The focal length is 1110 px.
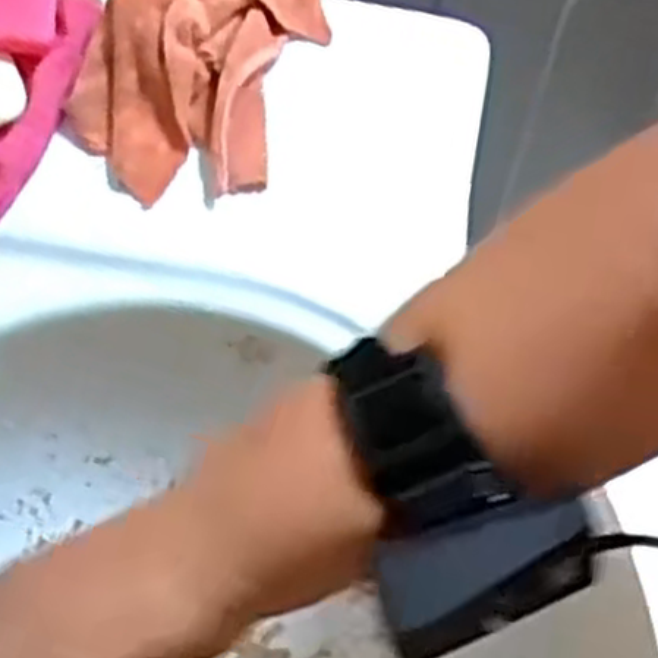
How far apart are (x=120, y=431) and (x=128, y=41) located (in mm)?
186

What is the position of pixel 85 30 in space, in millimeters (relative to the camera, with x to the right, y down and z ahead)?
(-117, -143, 534)

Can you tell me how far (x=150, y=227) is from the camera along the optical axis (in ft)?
1.66

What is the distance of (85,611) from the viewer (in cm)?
32.6

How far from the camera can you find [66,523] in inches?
22.20

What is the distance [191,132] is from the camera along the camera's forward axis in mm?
525

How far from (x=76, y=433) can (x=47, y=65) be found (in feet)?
0.58

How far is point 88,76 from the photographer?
52.1 centimetres

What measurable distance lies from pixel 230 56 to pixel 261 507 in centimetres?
25.9

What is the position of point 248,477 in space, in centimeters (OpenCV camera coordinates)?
(-2.5, 4.6, 34.2)

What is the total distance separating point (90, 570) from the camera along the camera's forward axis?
1.096ft

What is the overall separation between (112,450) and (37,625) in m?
0.23

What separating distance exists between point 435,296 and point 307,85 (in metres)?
0.23

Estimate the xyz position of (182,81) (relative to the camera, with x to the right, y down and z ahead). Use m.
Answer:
(-0.069, -0.116, 0.520)

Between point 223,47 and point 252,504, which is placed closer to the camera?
point 252,504

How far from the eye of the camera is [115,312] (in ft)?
1.63

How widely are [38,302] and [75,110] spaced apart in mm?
95

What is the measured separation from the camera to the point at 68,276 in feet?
1.64

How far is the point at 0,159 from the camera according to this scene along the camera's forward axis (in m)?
0.51
